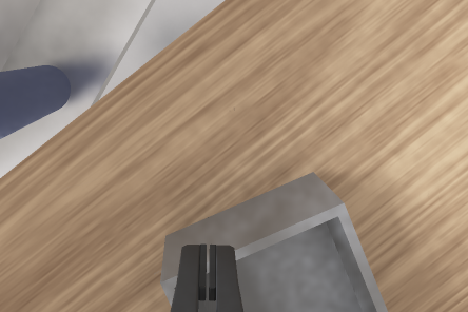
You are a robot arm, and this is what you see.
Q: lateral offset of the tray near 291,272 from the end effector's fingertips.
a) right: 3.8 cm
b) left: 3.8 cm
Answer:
a
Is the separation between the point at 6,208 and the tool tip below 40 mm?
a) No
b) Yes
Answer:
a
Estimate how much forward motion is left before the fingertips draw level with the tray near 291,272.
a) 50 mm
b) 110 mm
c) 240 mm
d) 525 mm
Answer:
a
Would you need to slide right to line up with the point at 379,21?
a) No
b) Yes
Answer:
b
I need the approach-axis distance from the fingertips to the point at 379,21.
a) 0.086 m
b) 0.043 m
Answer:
a
